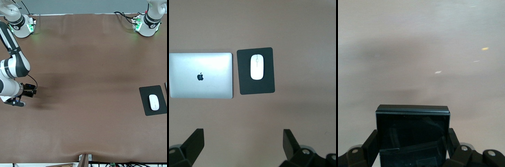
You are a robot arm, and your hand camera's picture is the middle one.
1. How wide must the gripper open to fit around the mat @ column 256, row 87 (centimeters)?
I'd estimate 16.2 cm.
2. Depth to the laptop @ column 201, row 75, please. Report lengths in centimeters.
Around 63.0 cm.
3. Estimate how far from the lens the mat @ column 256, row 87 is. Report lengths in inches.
I'd say 24.9 in.
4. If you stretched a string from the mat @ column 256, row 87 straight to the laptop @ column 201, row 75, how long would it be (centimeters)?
About 26.5 cm.
